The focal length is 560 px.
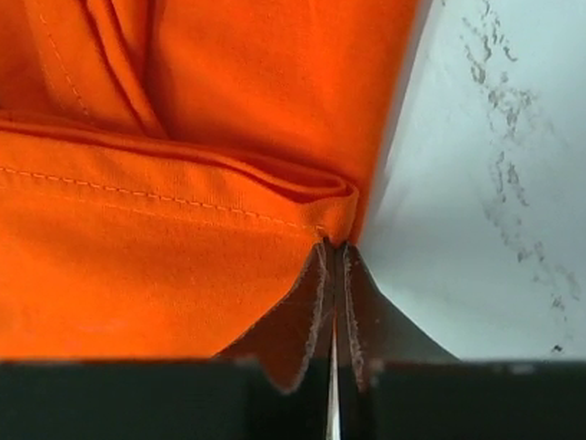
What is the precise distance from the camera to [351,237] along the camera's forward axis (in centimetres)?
14.9

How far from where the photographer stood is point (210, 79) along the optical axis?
0.484ft

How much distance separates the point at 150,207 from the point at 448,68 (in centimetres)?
8.7

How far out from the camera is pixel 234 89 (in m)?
0.146

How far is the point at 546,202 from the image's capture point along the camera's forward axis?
0.409 feet

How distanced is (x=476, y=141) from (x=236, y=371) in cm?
10.6

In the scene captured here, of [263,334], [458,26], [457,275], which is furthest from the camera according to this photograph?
[457,275]

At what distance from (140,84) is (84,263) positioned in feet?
0.180

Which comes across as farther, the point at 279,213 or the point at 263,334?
the point at 279,213

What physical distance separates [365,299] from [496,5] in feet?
0.227

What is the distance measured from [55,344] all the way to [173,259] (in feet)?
0.217

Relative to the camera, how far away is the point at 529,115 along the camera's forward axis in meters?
0.120

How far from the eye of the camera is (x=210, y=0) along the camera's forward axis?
0.142 m

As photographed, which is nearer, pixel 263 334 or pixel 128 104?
pixel 263 334

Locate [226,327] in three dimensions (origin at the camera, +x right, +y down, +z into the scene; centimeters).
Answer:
(-1.8, 3.0, 16.2)

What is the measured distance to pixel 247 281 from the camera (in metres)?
0.155

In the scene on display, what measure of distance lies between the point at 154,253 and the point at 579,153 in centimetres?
11.3

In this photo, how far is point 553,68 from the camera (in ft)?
0.375

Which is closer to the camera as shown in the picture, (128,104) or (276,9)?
(276,9)

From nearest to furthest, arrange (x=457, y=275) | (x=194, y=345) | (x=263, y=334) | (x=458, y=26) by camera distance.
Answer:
1. (x=263, y=334)
2. (x=458, y=26)
3. (x=457, y=275)
4. (x=194, y=345)

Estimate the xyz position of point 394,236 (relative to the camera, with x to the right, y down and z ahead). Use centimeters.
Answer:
(2.7, 0.4, 14.6)

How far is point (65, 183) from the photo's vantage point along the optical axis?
16.2cm

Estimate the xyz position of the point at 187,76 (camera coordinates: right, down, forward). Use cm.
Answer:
(-2.8, -3.8, 15.0)
